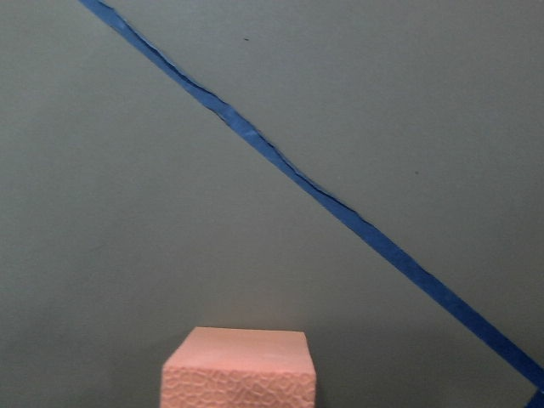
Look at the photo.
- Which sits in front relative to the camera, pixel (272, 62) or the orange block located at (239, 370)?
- It's the orange block located at (239, 370).
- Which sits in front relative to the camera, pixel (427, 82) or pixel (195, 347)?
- It's pixel (195, 347).
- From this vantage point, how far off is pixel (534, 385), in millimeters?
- It's about 212 millimetres away.
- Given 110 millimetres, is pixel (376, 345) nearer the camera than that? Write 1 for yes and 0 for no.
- 0
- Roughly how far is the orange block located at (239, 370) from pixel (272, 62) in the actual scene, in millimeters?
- About 163 millimetres, straight-line.
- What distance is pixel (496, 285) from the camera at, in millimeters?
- That's 217 millimetres.
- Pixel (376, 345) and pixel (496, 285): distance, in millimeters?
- About 74 millimetres, straight-line.
